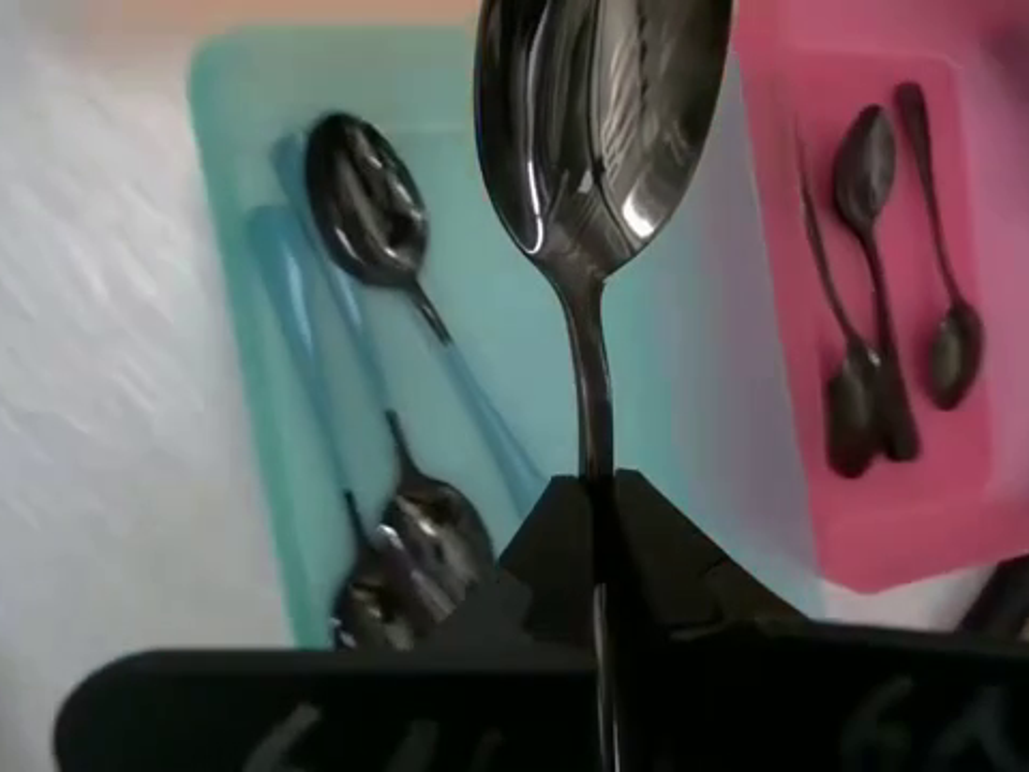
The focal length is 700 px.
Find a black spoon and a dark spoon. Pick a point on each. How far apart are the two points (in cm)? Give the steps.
Black spoon: at (849, 395), depth ≈ 34.6 cm
Dark spoon: at (865, 168), depth ≈ 34.6 cm
Offset in the image plane ≈ 11.4 cm
Depth offset = 34.6 − 34.6 = 0.0 cm
Straight-line distance = √(offset in the image plane² + depth offset²) = √(11.4² + 0.0²) = 11.4 cm
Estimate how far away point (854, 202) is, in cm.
34.5
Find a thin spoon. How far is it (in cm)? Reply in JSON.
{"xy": [367, 206], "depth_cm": 27.0}
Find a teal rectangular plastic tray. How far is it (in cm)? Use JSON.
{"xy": [706, 432], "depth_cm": 30.9}
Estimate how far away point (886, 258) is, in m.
0.36
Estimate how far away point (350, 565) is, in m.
0.27
